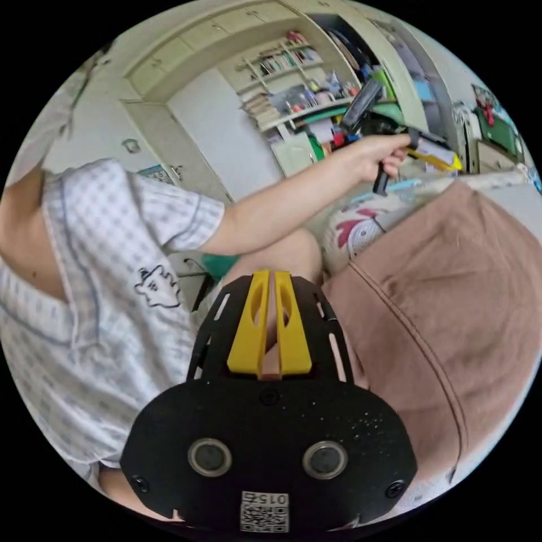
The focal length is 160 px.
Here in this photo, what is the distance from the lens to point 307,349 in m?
0.07

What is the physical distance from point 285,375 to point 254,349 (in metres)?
0.02

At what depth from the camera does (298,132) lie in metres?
1.51

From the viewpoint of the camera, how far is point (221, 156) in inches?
82.48

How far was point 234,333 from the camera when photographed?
72 millimetres

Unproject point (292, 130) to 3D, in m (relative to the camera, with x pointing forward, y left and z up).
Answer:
(1.483, -0.256, 1.764)

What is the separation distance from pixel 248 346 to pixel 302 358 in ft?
0.08

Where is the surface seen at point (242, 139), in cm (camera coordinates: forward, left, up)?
(190.9, 44.6, 205.6)

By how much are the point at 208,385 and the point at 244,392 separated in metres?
0.01

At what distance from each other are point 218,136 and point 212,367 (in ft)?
9.66

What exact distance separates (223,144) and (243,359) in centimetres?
291.2

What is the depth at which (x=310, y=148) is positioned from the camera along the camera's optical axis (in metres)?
1.58

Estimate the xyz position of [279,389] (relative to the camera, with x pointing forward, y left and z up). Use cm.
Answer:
(4.6, -0.3, -4.0)

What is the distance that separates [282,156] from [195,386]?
224.3 centimetres

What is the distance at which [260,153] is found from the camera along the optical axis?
2064mm

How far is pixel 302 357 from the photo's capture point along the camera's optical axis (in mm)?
62

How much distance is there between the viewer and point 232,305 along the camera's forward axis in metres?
0.09

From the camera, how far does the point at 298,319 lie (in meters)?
0.08
